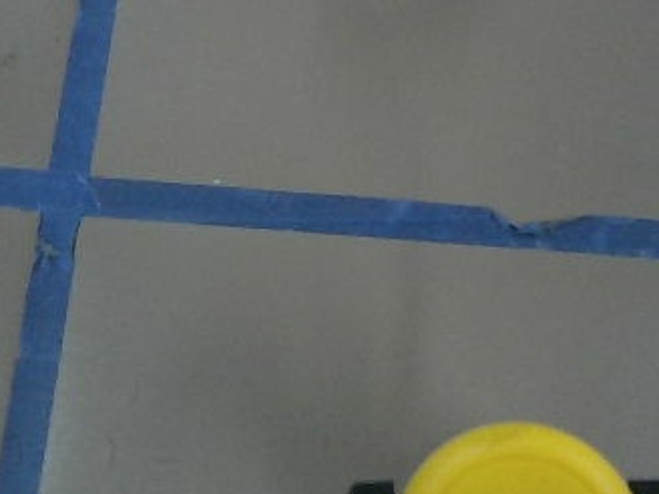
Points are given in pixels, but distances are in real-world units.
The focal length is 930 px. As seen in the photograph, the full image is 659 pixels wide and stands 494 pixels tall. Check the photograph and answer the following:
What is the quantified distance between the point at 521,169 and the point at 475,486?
0.107 m

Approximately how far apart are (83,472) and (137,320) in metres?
0.036

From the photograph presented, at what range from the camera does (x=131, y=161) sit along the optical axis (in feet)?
0.779

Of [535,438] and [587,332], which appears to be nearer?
[535,438]

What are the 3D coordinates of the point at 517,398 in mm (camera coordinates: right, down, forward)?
(44, 36, 219)

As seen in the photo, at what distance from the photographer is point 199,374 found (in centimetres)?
22.7

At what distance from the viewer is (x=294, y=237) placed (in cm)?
23.1

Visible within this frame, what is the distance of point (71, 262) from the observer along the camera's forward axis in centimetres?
23.4

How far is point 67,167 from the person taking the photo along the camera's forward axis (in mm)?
238

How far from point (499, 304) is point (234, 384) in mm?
66

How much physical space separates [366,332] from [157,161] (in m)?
0.067

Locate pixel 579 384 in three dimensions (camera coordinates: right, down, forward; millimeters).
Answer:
(59, 33, 219)

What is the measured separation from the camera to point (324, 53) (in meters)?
0.239

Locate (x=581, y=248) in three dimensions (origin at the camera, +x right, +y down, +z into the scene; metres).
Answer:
(0.062, 0.000, 0.225)

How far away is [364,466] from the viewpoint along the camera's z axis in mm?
220

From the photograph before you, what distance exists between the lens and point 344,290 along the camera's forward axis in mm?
227

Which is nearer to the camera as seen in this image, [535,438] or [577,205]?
[535,438]

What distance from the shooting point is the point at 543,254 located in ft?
0.738

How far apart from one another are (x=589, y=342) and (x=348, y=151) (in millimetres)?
75

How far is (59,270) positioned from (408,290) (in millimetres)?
84

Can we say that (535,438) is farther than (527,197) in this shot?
No
